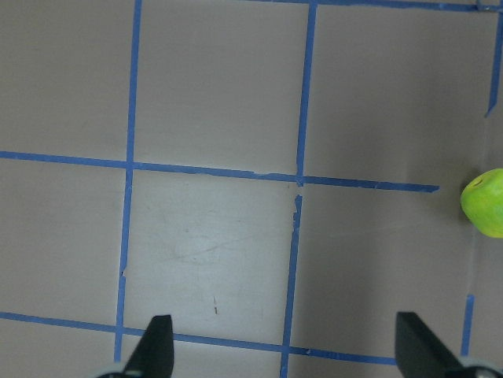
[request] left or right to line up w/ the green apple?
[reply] Right
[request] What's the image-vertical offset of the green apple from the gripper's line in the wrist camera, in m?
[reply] Up by 0.022 m
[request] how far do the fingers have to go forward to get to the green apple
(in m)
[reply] 0.270 m
